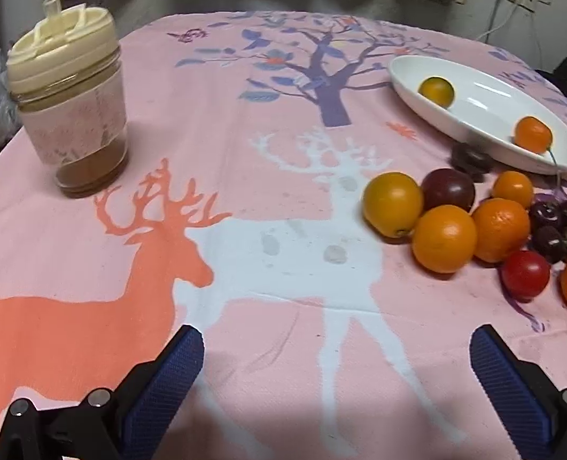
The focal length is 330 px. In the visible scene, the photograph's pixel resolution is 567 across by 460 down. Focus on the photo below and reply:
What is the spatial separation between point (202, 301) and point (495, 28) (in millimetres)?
1436

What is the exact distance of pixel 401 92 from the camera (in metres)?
0.286

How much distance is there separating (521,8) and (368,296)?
4.822 feet

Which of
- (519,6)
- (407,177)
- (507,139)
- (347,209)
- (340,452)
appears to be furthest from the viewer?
(519,6)

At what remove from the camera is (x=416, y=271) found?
173 mm

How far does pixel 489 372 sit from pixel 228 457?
0.103 m

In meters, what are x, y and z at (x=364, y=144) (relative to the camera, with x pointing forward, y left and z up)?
(0.256, -0.064, 0.070)

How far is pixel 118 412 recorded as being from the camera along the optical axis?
66 mm

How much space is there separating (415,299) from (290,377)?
0.254 ft

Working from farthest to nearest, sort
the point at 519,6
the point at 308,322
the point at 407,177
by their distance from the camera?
the point at 519,6 > the point at 407,177 > the point at 308,322

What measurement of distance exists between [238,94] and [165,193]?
153 millimetres

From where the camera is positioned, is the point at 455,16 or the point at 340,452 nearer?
the point at 340,452

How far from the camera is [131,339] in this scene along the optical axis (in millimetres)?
140

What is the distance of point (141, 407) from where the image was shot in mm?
70

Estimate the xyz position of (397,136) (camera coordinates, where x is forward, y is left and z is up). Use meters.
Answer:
(0.262, -0.096, 0.081)

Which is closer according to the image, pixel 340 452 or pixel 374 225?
pixel 340 452

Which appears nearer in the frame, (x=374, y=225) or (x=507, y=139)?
(x=374, y=225)

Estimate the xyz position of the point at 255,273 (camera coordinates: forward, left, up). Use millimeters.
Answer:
(170, 15, -22)

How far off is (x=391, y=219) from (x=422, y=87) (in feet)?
0.657

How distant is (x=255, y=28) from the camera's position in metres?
0.467

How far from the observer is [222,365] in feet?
0.443

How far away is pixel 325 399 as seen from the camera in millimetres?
126

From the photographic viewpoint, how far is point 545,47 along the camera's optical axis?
929mm
